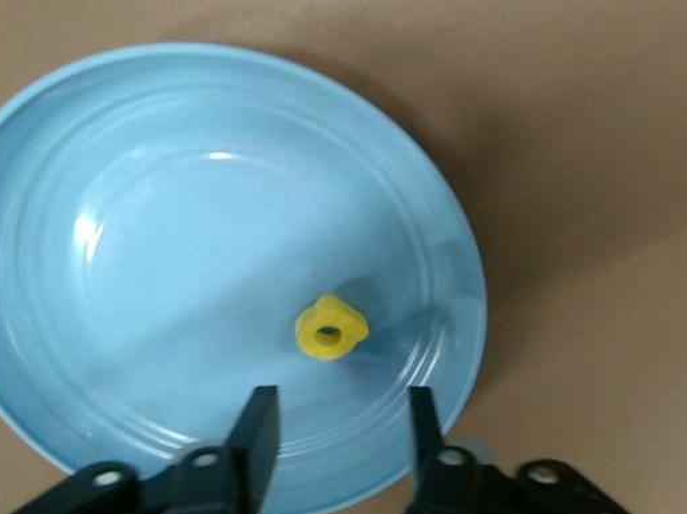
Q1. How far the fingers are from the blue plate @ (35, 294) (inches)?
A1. 5

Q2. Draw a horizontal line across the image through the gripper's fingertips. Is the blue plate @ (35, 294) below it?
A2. no

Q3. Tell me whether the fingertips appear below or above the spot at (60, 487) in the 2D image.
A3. above

